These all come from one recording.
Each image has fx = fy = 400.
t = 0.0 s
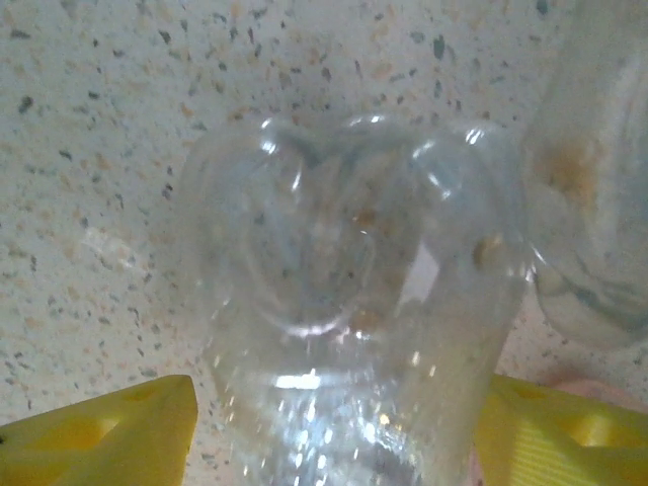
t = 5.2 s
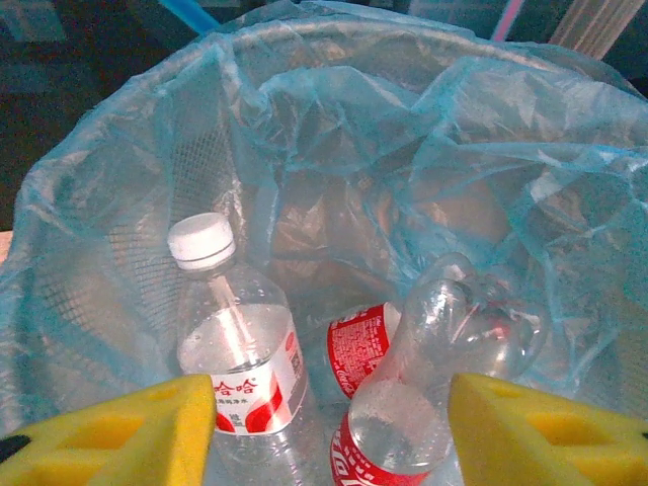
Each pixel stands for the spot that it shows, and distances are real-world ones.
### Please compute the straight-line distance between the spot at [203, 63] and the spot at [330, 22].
approximately 66 mm

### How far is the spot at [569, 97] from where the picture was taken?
approximately 168 mm

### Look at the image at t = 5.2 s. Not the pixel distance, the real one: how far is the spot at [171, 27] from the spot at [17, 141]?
approximately 176 mm

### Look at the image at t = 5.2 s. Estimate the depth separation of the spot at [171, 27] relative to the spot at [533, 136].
approximately 135 mm

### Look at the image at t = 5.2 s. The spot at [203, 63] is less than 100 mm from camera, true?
no

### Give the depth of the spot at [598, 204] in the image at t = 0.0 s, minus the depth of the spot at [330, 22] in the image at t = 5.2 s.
-75 mm

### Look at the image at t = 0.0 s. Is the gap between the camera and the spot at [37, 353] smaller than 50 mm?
no

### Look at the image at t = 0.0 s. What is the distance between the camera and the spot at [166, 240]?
approximately 104 mm

